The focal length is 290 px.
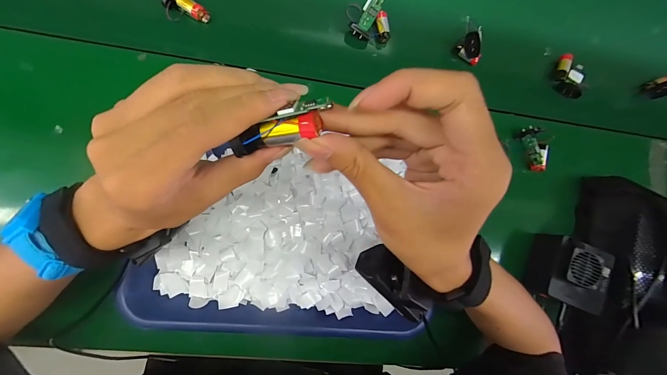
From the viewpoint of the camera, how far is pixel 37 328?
271 millimetres

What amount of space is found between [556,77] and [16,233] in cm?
61.1

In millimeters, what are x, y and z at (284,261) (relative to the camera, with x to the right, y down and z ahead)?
(-56, 84, 334)

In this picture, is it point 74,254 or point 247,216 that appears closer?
point 74,254

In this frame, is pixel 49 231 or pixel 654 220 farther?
pixel 654 220

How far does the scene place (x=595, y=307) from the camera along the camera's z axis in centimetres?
35.1

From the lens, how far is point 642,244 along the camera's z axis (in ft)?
1.162

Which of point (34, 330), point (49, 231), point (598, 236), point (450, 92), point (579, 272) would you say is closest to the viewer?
point (450, 92)

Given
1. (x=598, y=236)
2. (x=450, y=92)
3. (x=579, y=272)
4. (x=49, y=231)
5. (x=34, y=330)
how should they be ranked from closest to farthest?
(x=450, y=92), (x=49, y=231), (x=34, y=330), (x=579, y=272), (x=598, y=236)

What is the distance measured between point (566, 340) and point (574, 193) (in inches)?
7.95

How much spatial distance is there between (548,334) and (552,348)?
0.043 feet

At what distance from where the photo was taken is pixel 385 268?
0.223m

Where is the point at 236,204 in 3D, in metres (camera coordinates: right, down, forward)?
(-0.111, 0.019, 0.334)

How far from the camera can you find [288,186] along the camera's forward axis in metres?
0.346

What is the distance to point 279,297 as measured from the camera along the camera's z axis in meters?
0.326

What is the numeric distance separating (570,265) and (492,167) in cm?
31.6

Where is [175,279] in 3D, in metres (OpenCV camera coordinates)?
(-0.174, 0.101, 0.320)

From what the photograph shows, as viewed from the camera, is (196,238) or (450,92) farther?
(196,238)

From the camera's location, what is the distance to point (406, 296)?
20.9cm

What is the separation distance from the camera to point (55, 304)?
0.268 m

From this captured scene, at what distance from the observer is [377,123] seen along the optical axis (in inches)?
5.76

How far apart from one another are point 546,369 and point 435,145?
0.274 metres

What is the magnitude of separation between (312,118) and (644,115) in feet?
2.607
